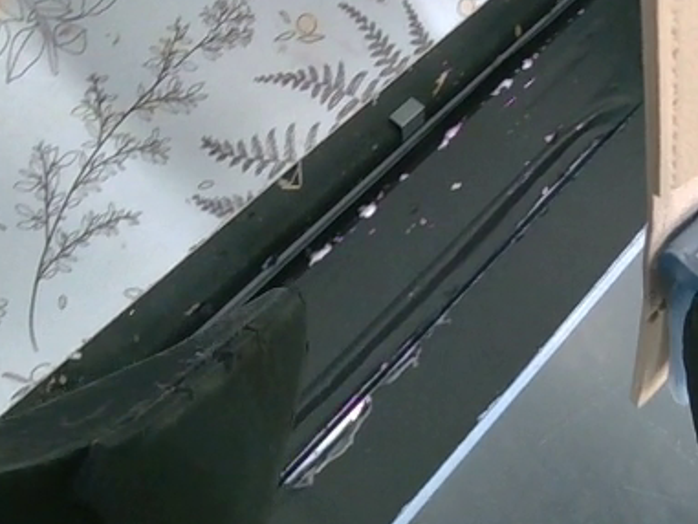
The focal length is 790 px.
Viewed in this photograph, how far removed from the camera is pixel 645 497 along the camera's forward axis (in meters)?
0.45

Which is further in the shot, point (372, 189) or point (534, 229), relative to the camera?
point (534, 229)

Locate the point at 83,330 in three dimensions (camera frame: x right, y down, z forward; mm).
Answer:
(-84, 22, 278)

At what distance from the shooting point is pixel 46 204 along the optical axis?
0.26m

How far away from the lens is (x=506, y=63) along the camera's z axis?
1.113 feet

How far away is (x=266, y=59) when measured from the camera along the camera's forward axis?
0.28 meters

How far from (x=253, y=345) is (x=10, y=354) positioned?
171mm

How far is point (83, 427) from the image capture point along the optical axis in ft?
0.29

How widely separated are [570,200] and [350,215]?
0.12 m

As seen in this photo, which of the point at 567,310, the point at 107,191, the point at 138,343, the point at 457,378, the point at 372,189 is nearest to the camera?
the point at 107,191

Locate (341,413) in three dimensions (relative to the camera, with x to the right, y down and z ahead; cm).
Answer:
(-0.1, 6.1, 33.2)

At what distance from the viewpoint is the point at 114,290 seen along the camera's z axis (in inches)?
11.01

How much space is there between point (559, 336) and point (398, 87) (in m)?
0.15

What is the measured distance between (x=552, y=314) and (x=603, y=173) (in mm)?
74

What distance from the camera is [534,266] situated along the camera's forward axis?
364 millimetres

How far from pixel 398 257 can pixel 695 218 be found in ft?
0.68

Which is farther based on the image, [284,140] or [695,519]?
[695,519]

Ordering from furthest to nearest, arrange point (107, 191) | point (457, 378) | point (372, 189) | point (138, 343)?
point (457, 378) → point (372, 189) → point (138, 343) → point (107, 191)

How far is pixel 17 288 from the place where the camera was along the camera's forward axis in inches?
10.45

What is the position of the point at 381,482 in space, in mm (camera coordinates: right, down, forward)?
(16, 94, 347)

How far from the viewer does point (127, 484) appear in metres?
0.09

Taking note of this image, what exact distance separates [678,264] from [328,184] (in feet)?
0.65

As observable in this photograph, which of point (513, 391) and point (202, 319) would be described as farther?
point (513, 391)
